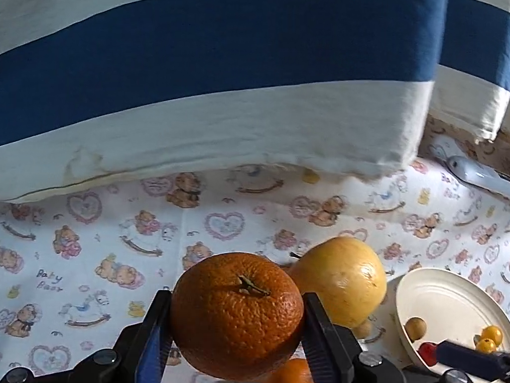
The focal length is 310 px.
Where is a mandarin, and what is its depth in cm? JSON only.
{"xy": [236, 308], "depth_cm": 9.5}
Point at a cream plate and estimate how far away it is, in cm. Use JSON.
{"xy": [454, 308], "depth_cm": 29.8}
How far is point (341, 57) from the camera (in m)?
0.130
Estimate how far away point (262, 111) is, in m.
0.165
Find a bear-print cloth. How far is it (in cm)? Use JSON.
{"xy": [38, 285], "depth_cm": 25.0}
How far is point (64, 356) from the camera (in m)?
0.199
